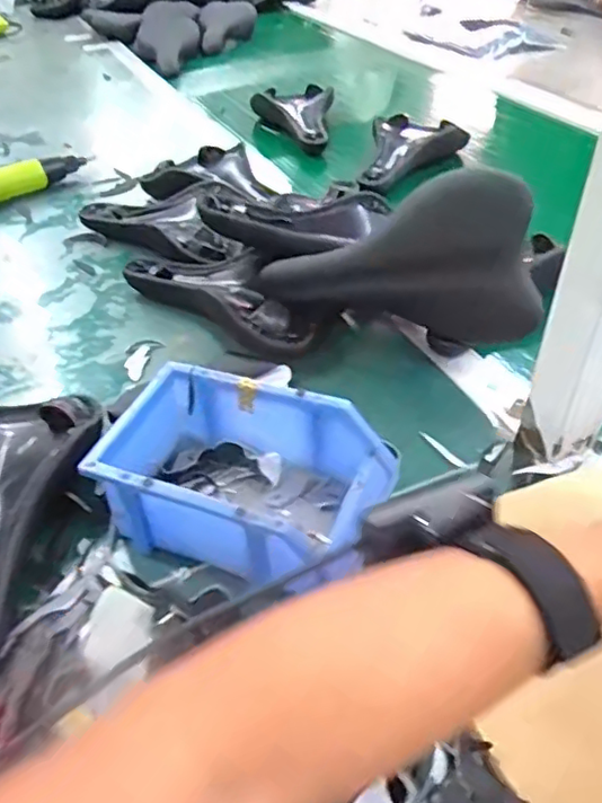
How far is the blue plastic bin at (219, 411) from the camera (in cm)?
46.1
